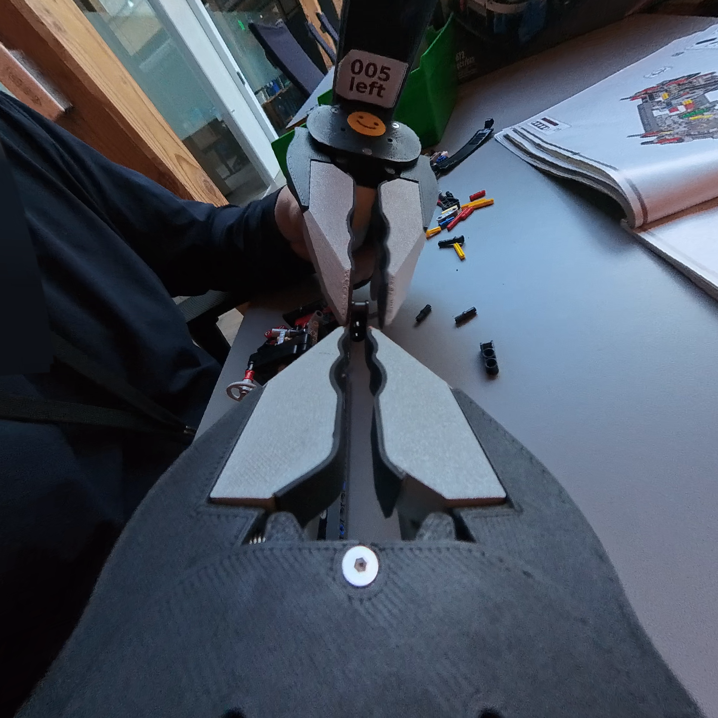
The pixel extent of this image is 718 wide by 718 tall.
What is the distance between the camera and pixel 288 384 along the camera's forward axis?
0.316 feet

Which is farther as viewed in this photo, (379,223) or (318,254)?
(379,223)

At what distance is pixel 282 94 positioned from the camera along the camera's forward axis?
15.532ft

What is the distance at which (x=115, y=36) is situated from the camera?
3222 millimetres

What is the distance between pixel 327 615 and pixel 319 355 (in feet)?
0.26

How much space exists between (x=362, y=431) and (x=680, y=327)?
18.2 cm

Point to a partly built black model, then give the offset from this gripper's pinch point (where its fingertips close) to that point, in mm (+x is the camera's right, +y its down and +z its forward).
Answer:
(287,346), offset (-51, 5, 63)

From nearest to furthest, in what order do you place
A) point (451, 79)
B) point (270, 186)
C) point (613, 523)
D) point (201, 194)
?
point (613, 523) → point (451, 79) → point (201, 194) → point (270, 186)

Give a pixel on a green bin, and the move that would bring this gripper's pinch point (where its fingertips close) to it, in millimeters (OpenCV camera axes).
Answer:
(427,97), offset (93, -338, 252)

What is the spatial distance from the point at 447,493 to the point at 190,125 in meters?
5.26

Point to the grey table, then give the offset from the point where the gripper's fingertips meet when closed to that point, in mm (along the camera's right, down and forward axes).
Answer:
[543,388], offset (103, 30, 15)

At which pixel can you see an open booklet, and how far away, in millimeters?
[622, 136], 245 millimeters

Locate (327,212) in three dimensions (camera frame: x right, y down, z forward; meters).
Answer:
(-0.017, -0.077, 0.159)

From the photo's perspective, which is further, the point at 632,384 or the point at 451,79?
the point at 451,79

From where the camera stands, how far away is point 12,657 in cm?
20.1

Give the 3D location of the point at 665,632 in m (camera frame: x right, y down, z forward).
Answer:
(0.102, 0.091, 0.101)

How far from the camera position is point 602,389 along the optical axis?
15.4 cm

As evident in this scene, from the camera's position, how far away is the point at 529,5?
1.500 ft

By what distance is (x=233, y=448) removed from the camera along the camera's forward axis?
7.5 centimetres

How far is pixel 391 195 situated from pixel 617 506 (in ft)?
0.62

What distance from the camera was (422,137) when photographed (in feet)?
1.48

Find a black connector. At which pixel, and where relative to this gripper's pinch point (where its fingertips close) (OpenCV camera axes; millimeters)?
[489,357], offset (81, 13, 33)
